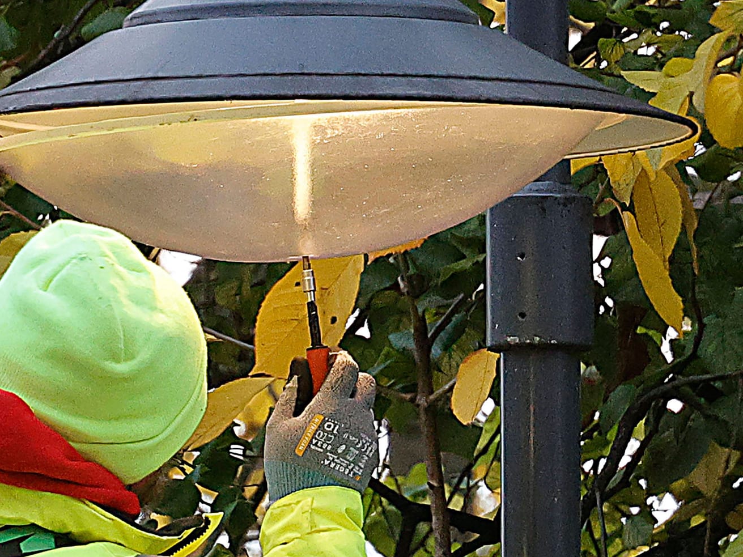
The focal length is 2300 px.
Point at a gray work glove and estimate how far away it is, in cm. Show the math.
Pixel: (323, 434)
Opposite edges: (273, 500), (368, 374)
Apparent size = √((368 - 273)² + (500 - 374)²) = 158 px
Physical size ≈ 15.4 cm
Depth = focal length · physical size / apparent size = 2300 · 15.4 / 158 = 224.2 cm
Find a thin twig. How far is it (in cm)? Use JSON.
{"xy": [435, 488], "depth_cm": 299.3}
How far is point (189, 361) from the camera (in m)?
2.079
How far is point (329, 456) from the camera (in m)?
2.240
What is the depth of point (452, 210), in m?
2.011
